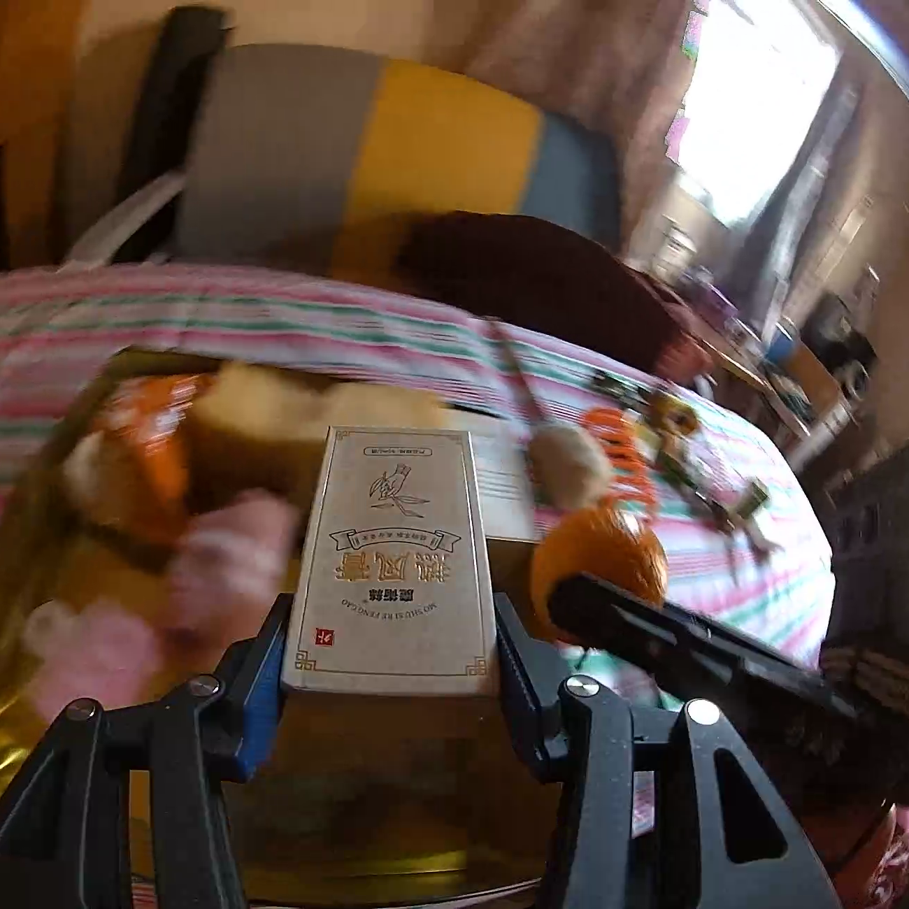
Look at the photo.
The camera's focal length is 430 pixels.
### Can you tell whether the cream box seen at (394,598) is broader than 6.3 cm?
No

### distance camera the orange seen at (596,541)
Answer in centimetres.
About 13.2 cm

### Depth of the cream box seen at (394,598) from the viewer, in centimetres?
About 10.3 cm

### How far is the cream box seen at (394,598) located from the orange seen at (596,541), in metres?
About 0.074 m

